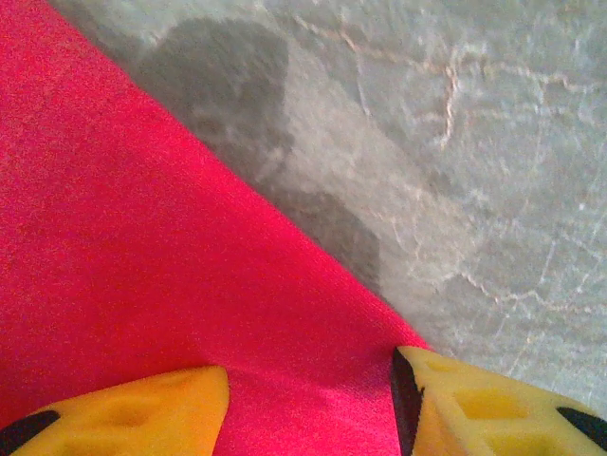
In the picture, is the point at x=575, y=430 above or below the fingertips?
below
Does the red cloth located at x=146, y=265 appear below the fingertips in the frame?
no
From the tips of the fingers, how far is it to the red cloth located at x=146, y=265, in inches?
2in
